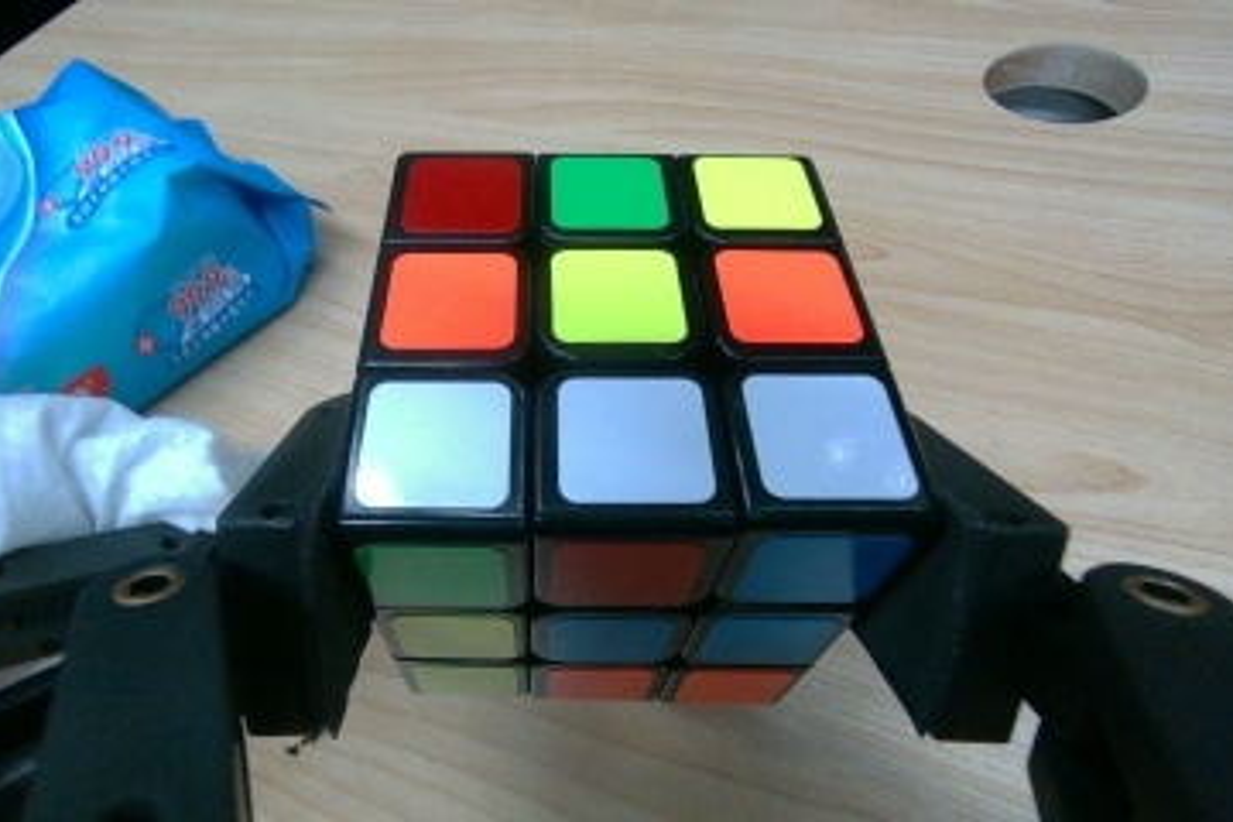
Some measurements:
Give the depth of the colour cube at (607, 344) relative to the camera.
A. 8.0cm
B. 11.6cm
A
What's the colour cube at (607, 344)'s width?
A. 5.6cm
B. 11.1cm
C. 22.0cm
A
